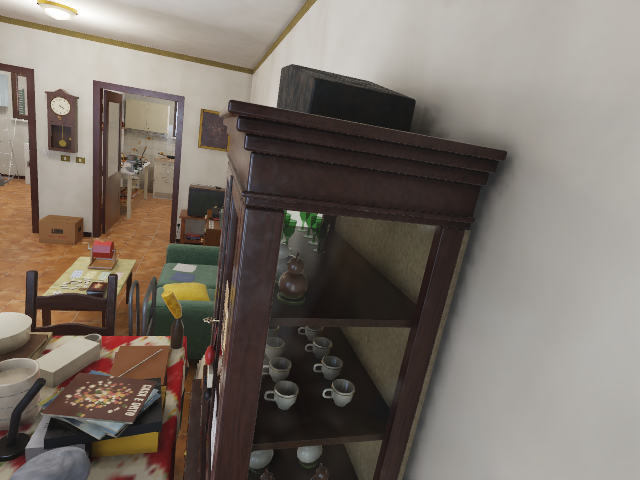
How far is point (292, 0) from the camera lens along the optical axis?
2.342 m

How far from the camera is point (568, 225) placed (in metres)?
0.527

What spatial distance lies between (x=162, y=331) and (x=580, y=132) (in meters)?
2.806

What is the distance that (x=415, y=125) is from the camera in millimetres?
948

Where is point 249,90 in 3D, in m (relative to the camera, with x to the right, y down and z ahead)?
(-1.028, -2.180, 5.471)

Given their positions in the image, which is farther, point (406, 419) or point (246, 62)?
point (246, 62)

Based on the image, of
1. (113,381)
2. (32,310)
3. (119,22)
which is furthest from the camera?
(119,22)

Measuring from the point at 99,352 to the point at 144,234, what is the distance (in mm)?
4695

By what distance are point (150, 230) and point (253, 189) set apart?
6.295 meters

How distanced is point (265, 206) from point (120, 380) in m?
1.160

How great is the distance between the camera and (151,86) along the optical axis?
5135 millimetres

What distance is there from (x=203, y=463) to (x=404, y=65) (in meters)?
1.241

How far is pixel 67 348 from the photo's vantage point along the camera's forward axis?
162.9 cm

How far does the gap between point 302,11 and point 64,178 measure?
4452mm

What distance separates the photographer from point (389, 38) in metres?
1.135

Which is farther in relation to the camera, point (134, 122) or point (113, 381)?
point (134, 122)

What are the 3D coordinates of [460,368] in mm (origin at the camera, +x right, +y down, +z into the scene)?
(268, 245, 716)

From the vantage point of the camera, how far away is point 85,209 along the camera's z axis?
211.37 inches

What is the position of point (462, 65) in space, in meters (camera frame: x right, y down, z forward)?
(0.298, -0.365, 0.785)

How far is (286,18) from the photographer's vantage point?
2733 mm

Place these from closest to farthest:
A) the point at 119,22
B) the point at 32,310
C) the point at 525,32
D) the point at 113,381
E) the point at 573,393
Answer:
the point at 573,393
the point at 525,32
the point at 113,381
the point at 32,310
the point at 119,22

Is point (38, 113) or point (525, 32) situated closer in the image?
point (525, 32)

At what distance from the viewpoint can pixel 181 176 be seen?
557.4 centimetres
